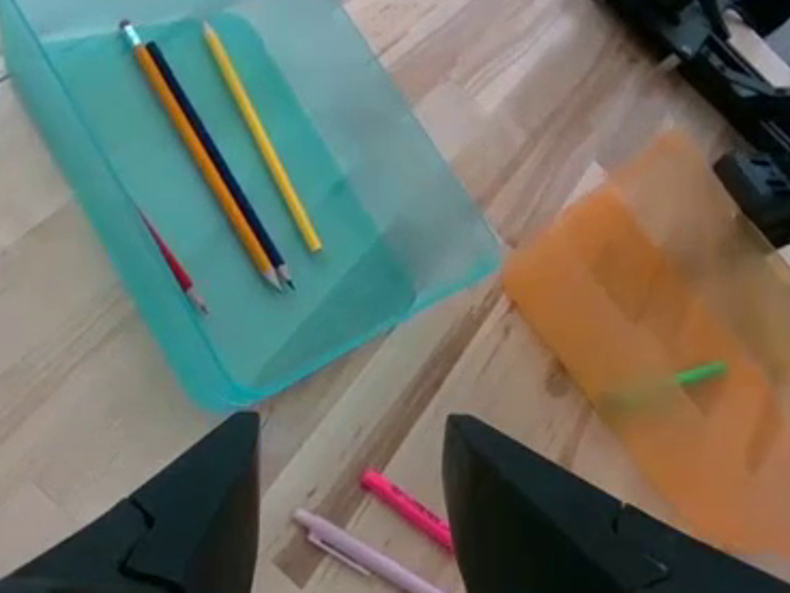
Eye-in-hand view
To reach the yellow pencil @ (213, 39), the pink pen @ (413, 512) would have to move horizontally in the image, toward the left.
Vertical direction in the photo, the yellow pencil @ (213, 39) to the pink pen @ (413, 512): down.
